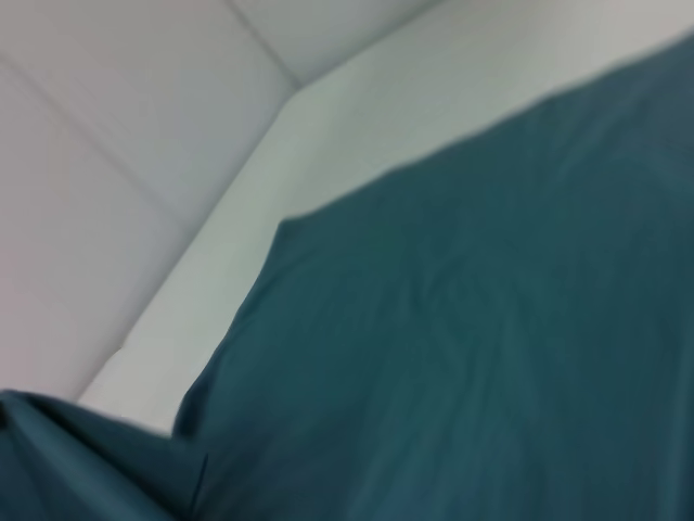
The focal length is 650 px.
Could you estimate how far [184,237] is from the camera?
1084mm

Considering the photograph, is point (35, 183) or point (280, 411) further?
point (35, 183)

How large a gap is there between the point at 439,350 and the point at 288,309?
231mm

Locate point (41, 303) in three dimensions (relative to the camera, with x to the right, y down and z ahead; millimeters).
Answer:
(-430, 55, 917)

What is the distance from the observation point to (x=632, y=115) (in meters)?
0.498

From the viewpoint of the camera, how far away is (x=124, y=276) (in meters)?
1.005

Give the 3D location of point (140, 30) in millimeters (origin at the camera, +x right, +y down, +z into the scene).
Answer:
(-342, -374, 1067)

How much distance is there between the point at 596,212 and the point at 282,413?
0.936 ft

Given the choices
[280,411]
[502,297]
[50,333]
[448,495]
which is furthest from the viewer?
[50,333]

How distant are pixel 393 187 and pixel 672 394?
41.0 cm

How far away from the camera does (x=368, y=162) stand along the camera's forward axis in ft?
2.620

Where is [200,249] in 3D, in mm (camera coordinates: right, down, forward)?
(-237, -23, 1016)

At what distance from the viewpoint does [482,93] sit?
71.1 cm

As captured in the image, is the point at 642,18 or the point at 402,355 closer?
the point at 402,355

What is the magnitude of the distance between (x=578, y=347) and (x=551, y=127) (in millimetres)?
247

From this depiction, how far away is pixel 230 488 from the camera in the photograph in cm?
50.5

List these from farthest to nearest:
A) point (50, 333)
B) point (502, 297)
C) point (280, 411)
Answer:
1. point (50, 333)
2. point (280, 411)
3. point (502, 297)

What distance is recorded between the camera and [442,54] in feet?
2.852

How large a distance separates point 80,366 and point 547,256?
732mm

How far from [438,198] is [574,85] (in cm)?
15.4

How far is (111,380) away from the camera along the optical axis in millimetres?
877

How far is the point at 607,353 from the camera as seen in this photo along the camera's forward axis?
1.196 ft

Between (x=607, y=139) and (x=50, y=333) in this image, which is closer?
(x=607, y=139)
